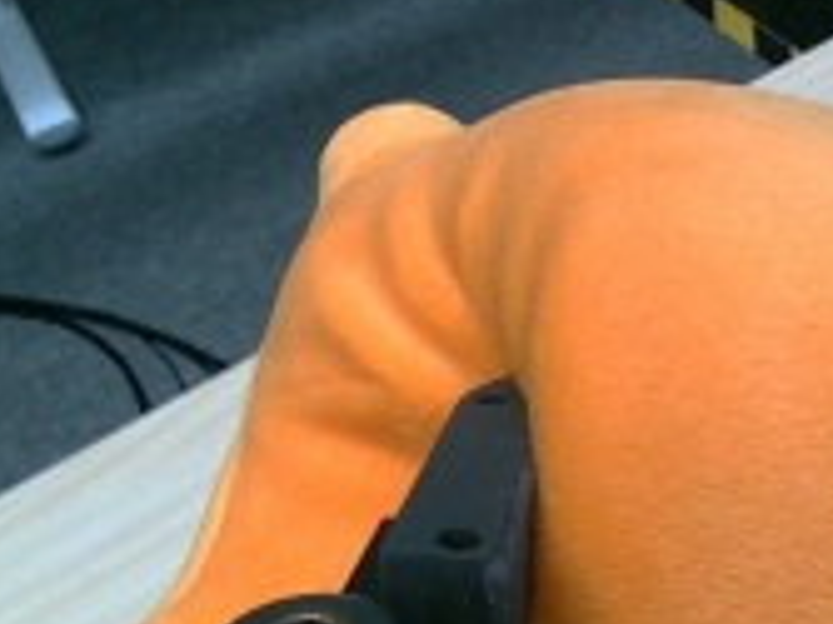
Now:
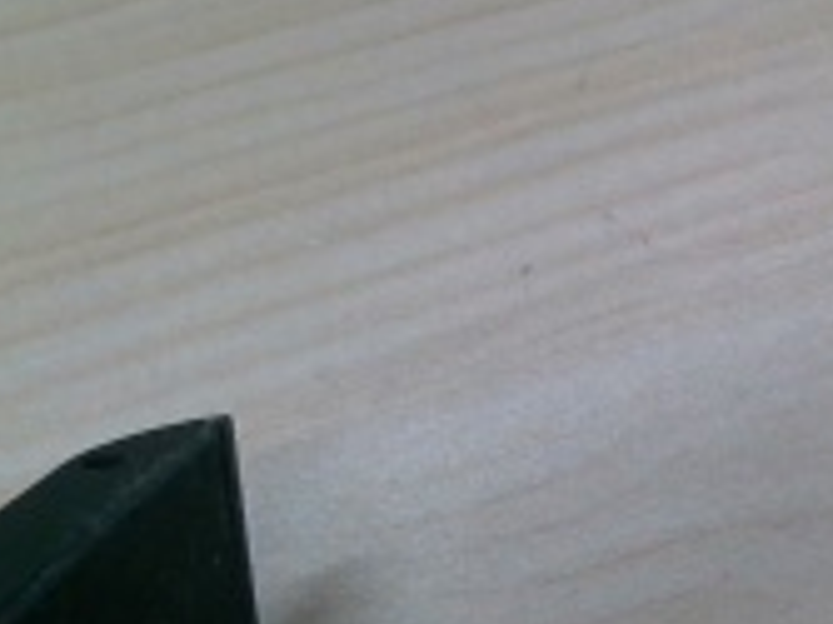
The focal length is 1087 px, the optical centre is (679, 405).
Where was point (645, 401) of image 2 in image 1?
out of view
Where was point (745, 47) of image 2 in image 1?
out of view
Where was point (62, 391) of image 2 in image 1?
out of view
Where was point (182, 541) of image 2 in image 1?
on the gripper
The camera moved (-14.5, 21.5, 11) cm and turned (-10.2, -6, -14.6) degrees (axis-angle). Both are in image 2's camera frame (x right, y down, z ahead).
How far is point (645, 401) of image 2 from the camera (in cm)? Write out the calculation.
In image 1: out of view, so can't triangulate
Depth by eye ≈ 11.0 cm
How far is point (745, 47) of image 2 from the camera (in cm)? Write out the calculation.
In image 1: out of view, so can't triangulate
Depth by eye ≈ 13.2 cm
